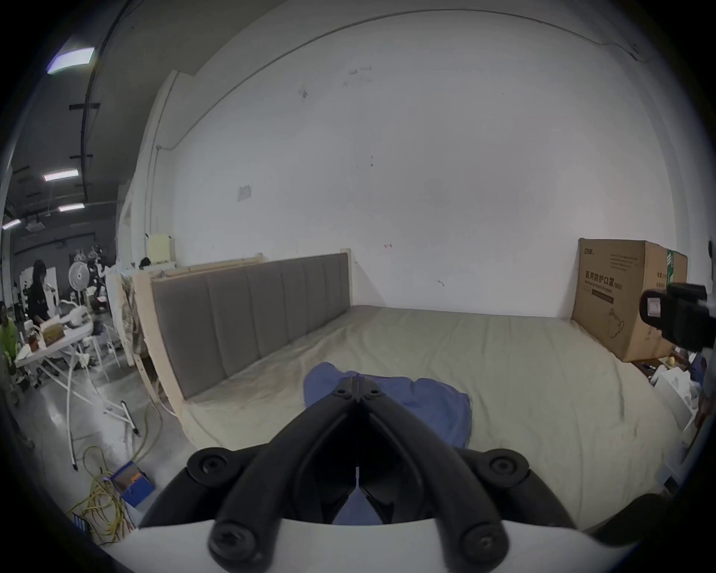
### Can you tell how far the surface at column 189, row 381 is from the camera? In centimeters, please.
43.8 cm

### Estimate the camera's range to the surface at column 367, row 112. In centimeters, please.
115.3 cm

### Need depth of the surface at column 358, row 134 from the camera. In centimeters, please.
121.6 cm

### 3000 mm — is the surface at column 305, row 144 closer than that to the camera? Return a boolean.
True

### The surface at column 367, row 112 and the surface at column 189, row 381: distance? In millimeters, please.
1738 mm

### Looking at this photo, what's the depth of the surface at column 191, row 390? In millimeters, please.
439 mm

